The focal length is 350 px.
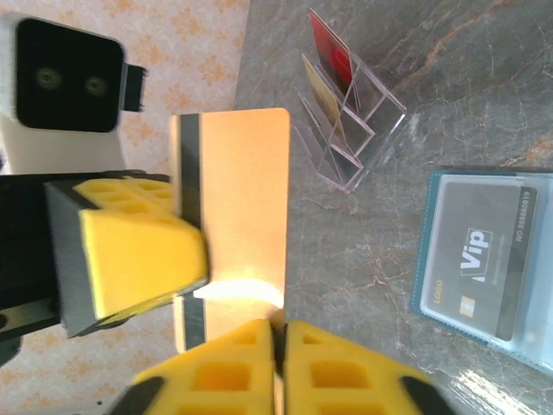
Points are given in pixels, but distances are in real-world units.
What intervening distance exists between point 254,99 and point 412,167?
0.363 metres

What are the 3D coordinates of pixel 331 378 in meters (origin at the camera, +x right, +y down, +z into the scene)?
(0.011, 0.035, 0.071)

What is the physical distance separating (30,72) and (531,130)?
0.813 ft

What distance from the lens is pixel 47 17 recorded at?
0.568m

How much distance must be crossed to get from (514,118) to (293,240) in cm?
26.3

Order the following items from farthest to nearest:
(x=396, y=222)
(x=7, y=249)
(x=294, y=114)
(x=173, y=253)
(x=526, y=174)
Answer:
(x=294, y=114)
(x=396, y=222)
(x=526, y=174)
(x=7, y=249)
(x=173, y=253)

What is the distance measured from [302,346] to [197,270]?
0.144 feet

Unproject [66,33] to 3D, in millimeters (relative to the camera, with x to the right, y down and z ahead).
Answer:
(-84, -69, 139)

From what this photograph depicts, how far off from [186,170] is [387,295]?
0.225 metres

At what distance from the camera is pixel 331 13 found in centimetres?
38.9

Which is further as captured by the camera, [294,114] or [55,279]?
[294,114]

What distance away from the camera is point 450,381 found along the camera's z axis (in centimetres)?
22.5

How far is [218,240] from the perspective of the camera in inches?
4.06

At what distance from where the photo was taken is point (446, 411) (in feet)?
0.174

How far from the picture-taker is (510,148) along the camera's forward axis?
204 millimetres

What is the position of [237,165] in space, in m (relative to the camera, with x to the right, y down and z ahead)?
(-0.010, -0.011, 0.095)

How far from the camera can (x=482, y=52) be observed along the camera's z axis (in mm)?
225

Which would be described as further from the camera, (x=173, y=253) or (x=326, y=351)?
(x=173, y=253)

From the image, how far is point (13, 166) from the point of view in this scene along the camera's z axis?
0.139 m

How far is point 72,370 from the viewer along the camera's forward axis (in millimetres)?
665

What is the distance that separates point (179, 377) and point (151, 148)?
664mm

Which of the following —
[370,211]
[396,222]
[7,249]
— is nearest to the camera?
[7,249]

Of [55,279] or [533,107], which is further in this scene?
[533,107]
